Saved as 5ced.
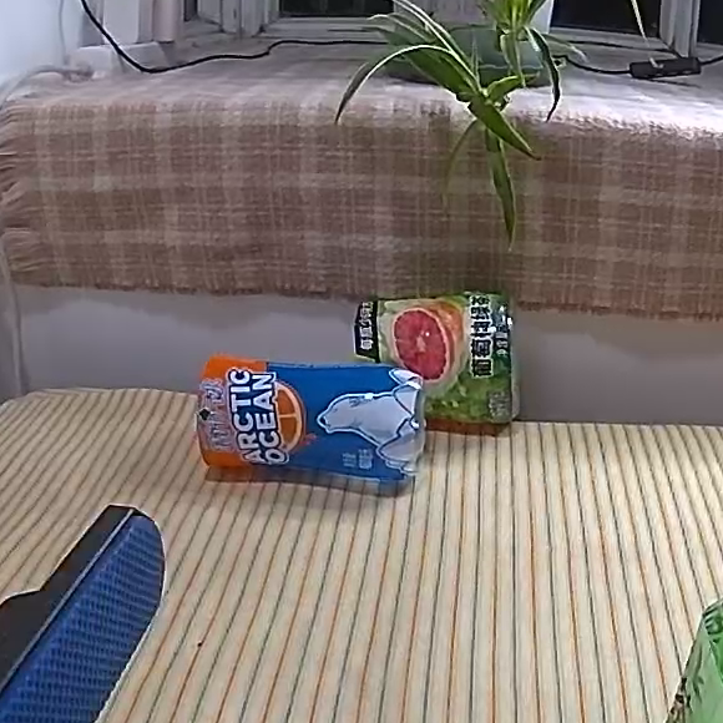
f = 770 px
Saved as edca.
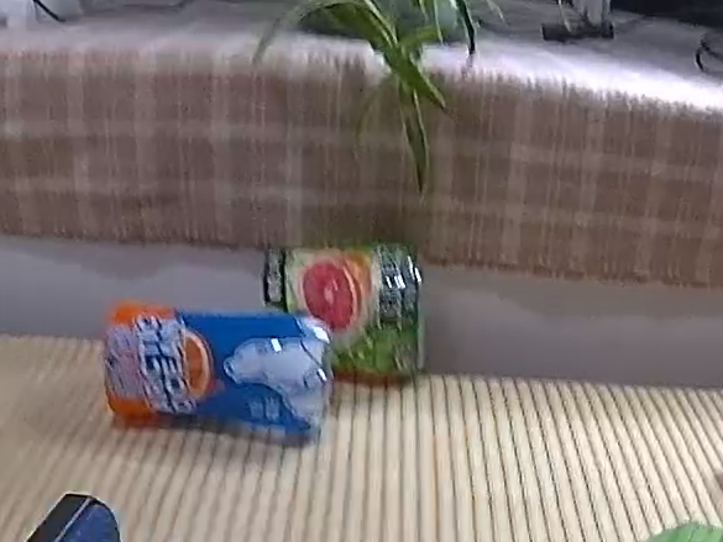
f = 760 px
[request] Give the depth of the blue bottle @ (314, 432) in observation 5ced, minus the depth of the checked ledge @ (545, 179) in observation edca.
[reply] -9.0 centimeters.
